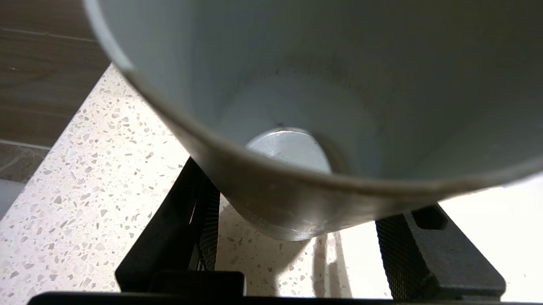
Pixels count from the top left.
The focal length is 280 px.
Figure out whether the surface at 325,250 or the surface at 170,289 is nearer the camera. Use a full sentence.
The surface at 170,289 and the surface at 325,250 differ in depth, and the closer of them is the surface at 170,289.
Is the separation between the surface at 243,236 and the camera under 3.6 inches? Reply YES or NO.
NO
Give the 3D distance separating the surface at 325,250 and the surface at 243,236. Use a full sentence.
Measured point to point, the surface at 325,250 and the surface at 243,236 are 1.9 inches apart.
What's the camera's distance to the surface at 519,229? Use a full sentence.
The surface at 519,229 sits 6.8 inches from the camera.
does the surface at 352,286 sit closer to the lens than the surface at 83,71 does
Reply YES or NO.
YES
